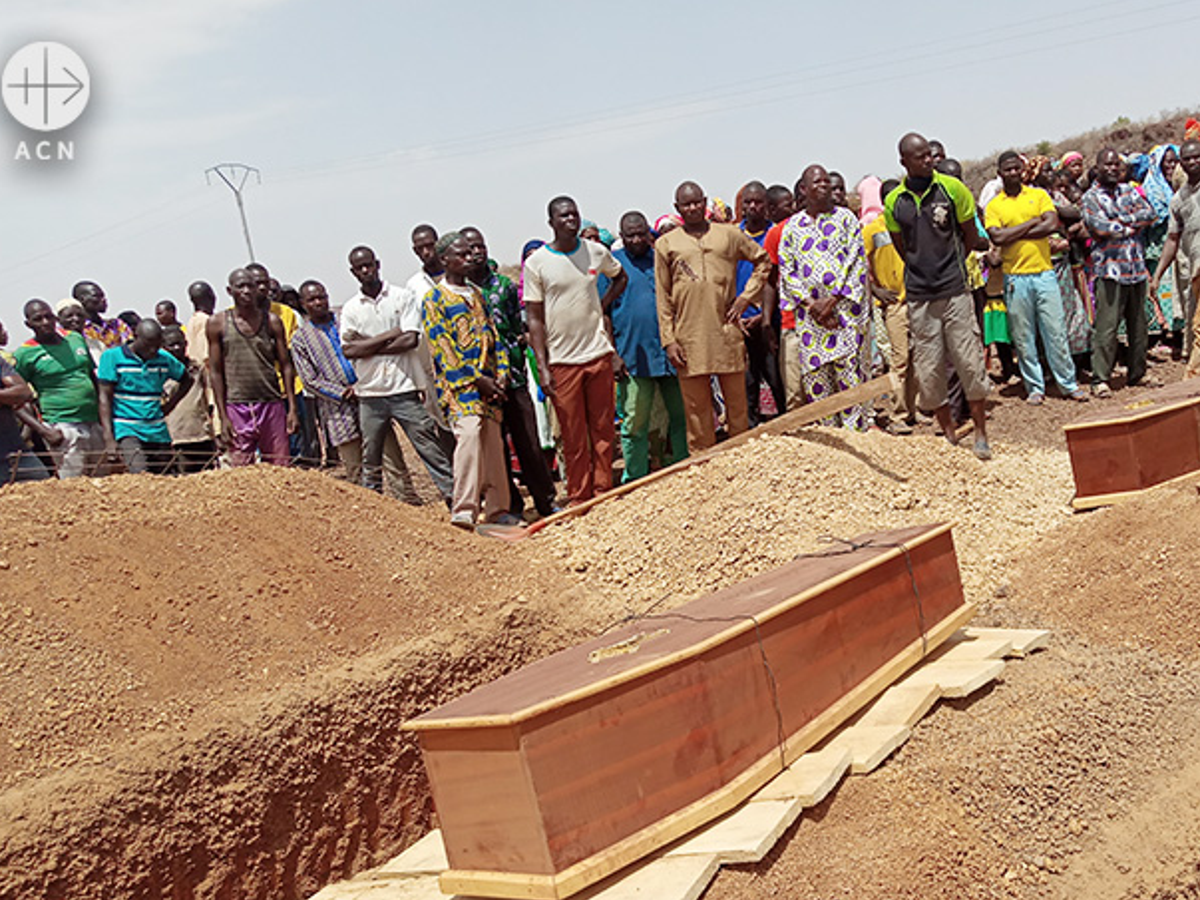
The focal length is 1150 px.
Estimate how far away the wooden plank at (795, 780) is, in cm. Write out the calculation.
Edge pixels: (752, 801), (847, 748)
Actual size: about 31.8 cm
Size in pixels = sqrt((847 - 752)^2 + (801 - 748)^2) = 109 px
Distance = focal length * actual size / size in pixels = 1150 * 31.8 / 109 = 335.5 cm
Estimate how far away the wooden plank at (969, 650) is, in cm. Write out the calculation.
Edge pixels: (932, 656), (1009, 653)
Actual size: about 29.5 cm
Size in pixels = sqrt((1009 - 932)^2 + (656 - 653)^2) = 77 px
Distance = focal length * actual size / size in pixels = 1150 * 29.5 / 77 = 440.6 cm
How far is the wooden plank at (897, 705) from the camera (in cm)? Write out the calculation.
Edge pixels: (855, 725), (937, 685)
Actual size: about 30.6 cm
Size in pixels = sqrt((937 - 855)^2 + (725 - 685)^2) = 91 px
Distance = focal length * actual size / size in pixels = 1150 * 30.6 / 91 = 386.7 cm
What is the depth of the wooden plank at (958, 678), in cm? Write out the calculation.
Edge pixels: (902, 681), (996, 678)
Actual size: about 33.4 cm
Size in pixels = sqrt((996 - 902)^2 + (681 - 678)^2) = 94 px
Distance = focal length * actual size / size in pixels = 1150 * 33.4 / 94 = 408.6 cm
